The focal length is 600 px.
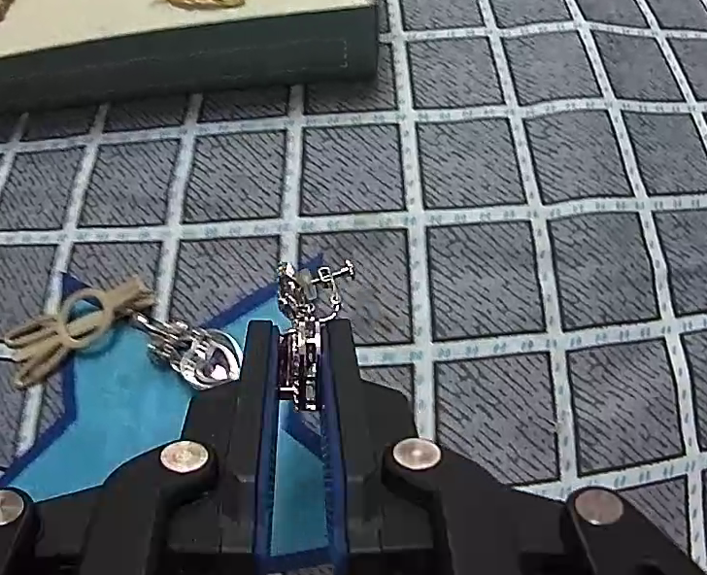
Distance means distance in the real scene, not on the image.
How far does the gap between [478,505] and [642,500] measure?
4.17 inches

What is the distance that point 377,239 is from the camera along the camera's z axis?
183 millimetres

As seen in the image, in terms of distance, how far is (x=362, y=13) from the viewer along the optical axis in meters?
0.182

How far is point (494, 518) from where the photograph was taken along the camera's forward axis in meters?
0.068

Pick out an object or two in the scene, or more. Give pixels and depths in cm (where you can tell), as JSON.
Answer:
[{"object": "cream hair clip", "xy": [75, 327], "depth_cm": 17.2}, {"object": "silver heart pendant", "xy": [200, 354], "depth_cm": 16.7}, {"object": "small silver earring", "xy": [304, 332]}]

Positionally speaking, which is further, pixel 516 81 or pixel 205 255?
pixel 516 81

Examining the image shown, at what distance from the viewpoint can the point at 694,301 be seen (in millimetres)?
169

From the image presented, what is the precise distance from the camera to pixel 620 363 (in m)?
0.164

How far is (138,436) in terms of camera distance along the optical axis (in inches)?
6.33

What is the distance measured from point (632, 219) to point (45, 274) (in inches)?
7.75

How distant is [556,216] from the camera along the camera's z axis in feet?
0.604

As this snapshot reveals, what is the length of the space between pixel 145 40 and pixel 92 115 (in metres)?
0.046

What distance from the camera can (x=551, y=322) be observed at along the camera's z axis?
0.558 ft

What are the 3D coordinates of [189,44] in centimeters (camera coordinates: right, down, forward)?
(-5.6, -8.3, 18.9)

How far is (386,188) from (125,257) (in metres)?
0.088

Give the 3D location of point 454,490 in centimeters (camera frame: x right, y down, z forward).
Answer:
(1.3, 2.6, 7.3)

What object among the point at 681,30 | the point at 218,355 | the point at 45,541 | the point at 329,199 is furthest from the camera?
the point at 681,30

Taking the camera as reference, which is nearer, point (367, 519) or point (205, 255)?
point (367, 519)
